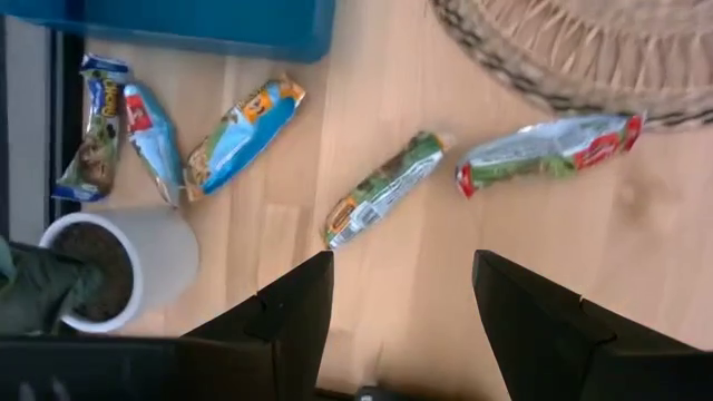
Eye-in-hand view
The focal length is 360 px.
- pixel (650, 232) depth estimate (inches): 11
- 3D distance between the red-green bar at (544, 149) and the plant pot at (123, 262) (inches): 13
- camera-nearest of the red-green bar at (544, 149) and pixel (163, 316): red-green bar at (544, 149)
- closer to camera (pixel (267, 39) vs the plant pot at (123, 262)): plant pot at (123, 262)
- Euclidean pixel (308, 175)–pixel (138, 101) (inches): 6
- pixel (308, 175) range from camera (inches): 12
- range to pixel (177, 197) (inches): 12
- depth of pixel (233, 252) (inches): 13
